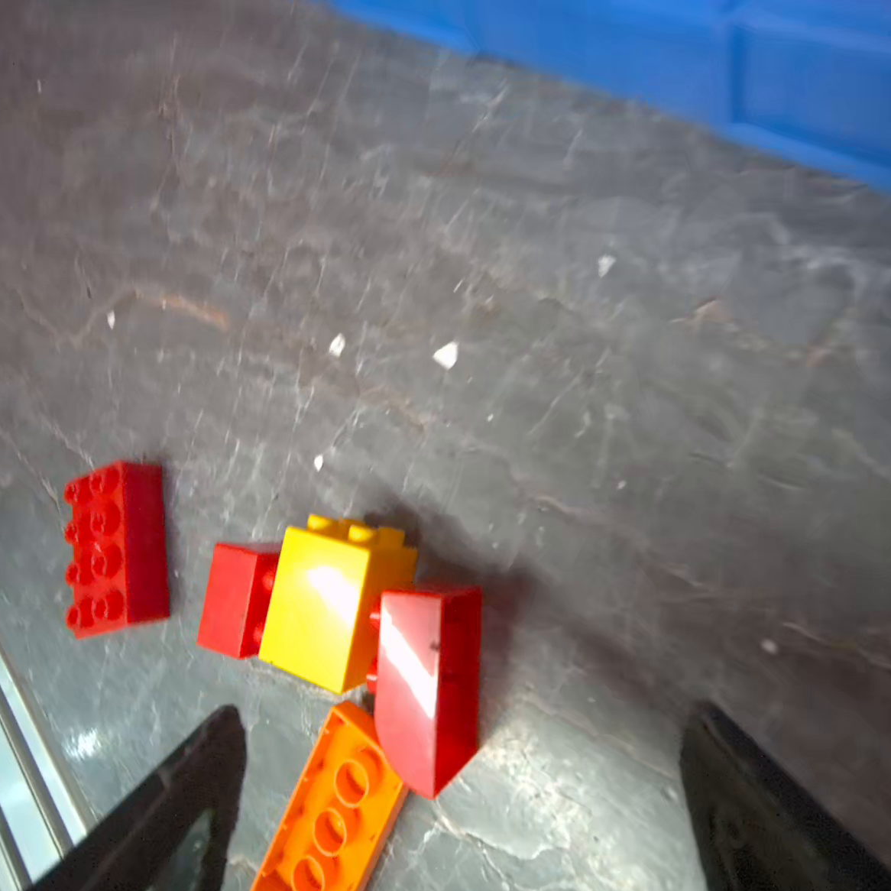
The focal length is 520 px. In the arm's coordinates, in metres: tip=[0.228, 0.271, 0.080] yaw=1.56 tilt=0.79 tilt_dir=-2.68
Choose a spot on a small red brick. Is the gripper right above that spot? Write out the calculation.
Small red brick: pixel (236, 598)
Spot straight below the gripper: (543, 673)
Gap right in the picture ~ -0.090 m
Gap up in the picture ~ 0.020 m
Picture right, in the arm's axes = (cos(yaw), sin(yaw)) = (cos(1.56), sin(1.56)) = (0.011, 1.000)
Picture up, in the arm's axes = (-sin(yaw), cos(yaw)) = (-1.000, 0.011)
Move = gap right * picture right + gap up * picture up = -0.090 * (0.011, 1.000) + 0.020 * (-1.000, 0.011) = (-0.021, -0.090) m
Target = tip + move = (0.228, 0.271) + (-0.021, -0.090) = (0.207, 0.181) m
Length of the move = sqrt((-0.021)**2 + (-0.090)**2) = 0.092 m
Lined up (within 0.02 m)? 0.092 >= 0.02, so no
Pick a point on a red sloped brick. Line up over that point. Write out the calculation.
Red sloped brick: pixel (429, 682)
Spot straight below the gripper: (543, 673)
Gap right in the picture ~ -0.022 m
Gap up in the picture ~ 0.002 m
Picture right, in the arm's axes = (cos(yaw), sin(yaw)) = (cos(1.56), sin(1.56)) = (0.011, 1.000)
Picture up, in the arm's axes = (-sin(yaw), cos(yaw)) = (-1.000, 0.011)
Move = gap right * picture right + gap up * picture up = -0.022 * (0.011, 1.000) + 0.002 * (-1.000, 0.011) = (-0.002, -0.022) m
Target = tip + move = (0.228, 0.271) + (-0.002, -0.022) = (0.226, 0.249) m
Length of the move = sqrt((-0.002)**2 + (-0.022)**2) = 0.022 m
Lined up to begin with (within 0.02 m)? 0.022 >= 0.02, so no
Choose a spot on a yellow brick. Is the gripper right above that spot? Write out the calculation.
Yellow brick: pixel (335, 608)
Spot straight below the gripper: (543, 673)
Gap right in the picture ~ -0.052 m
Gap up in the picture ~ 0.018 m
Picture right, in the arm's axes = (cos(yaw), sin(yaw)) = (cos(1.56), sin(1.56)) = (0.011, 1.000)
Picture up, in the arm's axes = (-sin(yaw), cos(yaw)) = (-1.000, 0.011)
Move = gap right * picture right + gap up * picture up = -0.052 * (0.011, 1.000) + 0.018 * (-1.000, 0.011) = (-0.019, -0.052) m
Target = tip + move = (0.228, 0.271) + (-0.019, -0.052) = (0.209, 0.219) m
Length of the move = sqrt((-0.019)**2 + (-0.052)**2) = 0.055 m
Lined up (within 0.02 m)? 0.055 >= 0.02, so no
